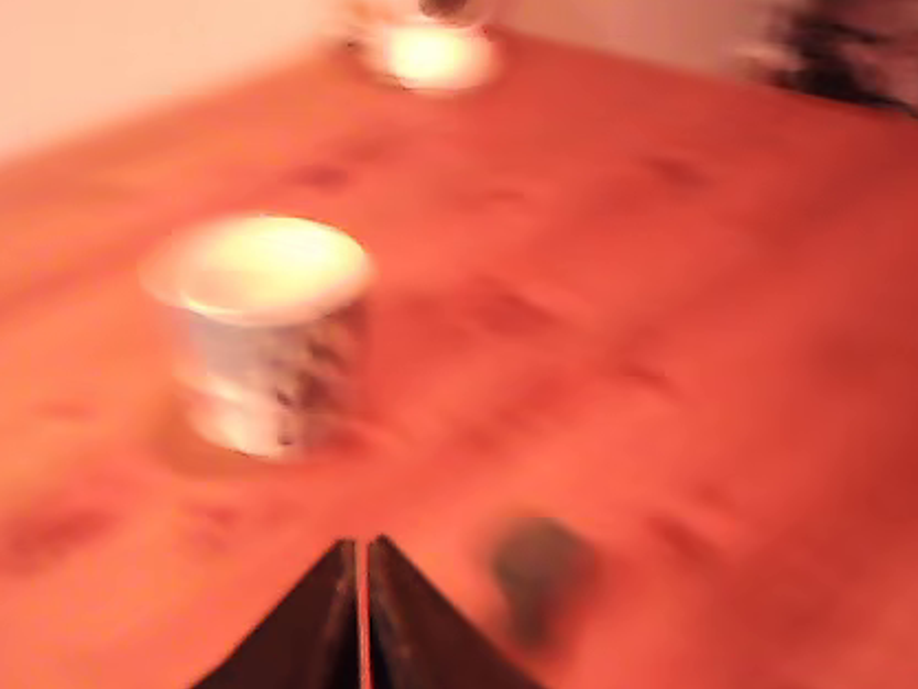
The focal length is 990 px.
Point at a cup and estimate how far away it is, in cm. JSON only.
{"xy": [241, 379], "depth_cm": 42.2}
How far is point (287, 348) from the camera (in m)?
0.41
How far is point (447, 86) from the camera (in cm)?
79.5
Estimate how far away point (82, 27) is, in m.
0.75
